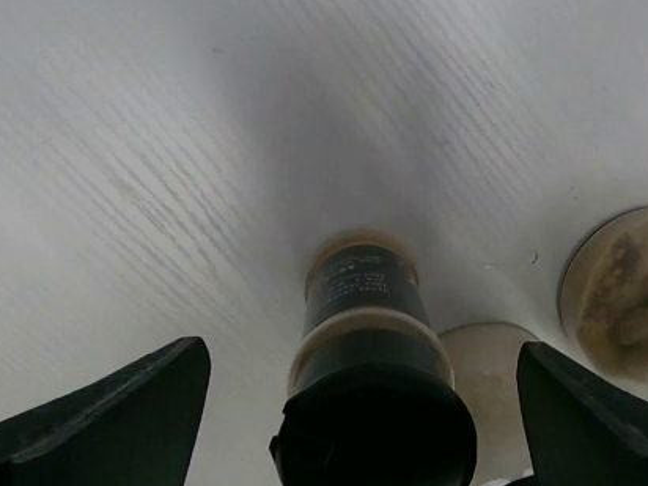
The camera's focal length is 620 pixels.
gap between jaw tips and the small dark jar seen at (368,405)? 3.1 centimeters.
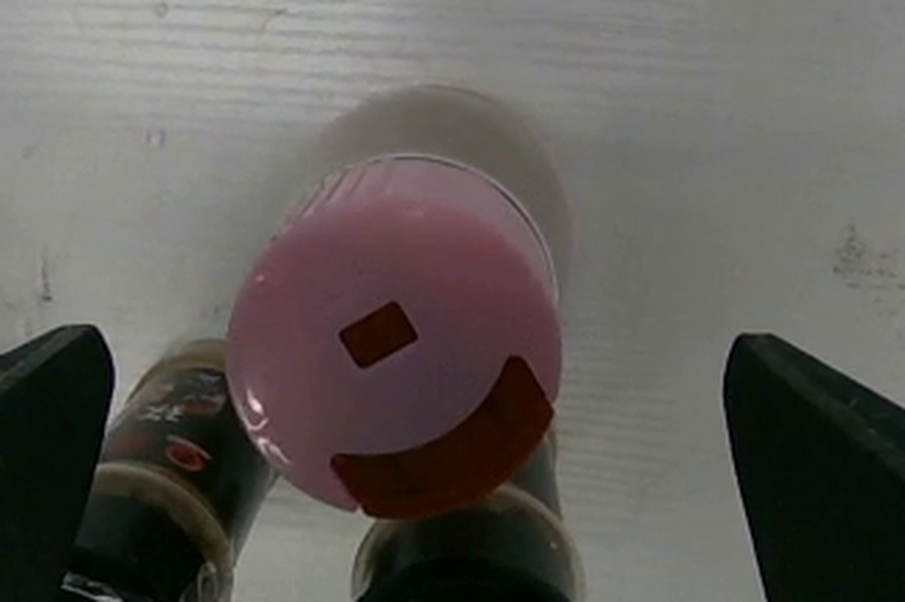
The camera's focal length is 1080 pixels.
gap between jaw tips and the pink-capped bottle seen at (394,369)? 0.5 centimeters.
